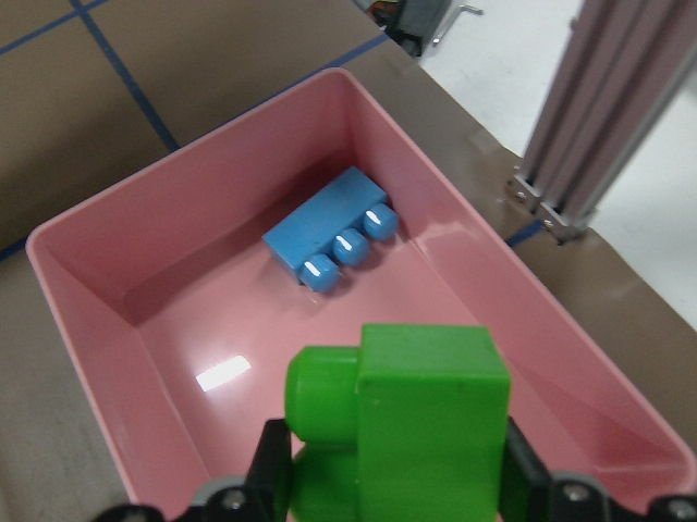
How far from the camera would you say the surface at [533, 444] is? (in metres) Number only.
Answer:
0.341
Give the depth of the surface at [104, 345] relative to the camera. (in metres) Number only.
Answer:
0.327
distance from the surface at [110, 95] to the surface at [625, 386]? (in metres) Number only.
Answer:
0.508
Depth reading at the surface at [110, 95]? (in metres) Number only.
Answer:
0.505
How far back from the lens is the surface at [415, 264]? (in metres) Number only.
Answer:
0.401
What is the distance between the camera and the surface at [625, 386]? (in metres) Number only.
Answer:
0.256
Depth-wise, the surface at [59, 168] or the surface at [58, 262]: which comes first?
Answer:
surface at [58, 262]
